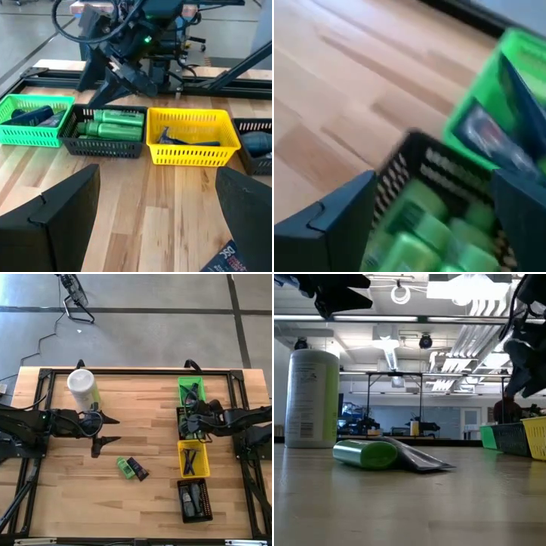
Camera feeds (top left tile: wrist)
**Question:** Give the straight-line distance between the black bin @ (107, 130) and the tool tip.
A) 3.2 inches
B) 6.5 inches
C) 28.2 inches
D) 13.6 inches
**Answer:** D

